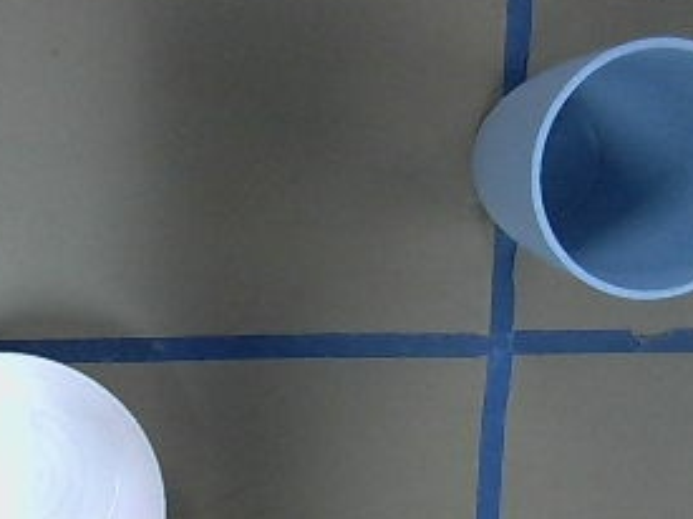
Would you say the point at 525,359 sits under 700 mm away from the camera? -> yes
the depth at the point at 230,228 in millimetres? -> around 459 mm
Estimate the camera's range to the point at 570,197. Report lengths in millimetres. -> around 478 mm
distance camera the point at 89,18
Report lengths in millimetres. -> around 437 mm
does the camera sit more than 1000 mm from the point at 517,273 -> no
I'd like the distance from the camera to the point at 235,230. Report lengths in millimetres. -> around 459 mm
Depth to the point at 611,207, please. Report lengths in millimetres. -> around 459 mm
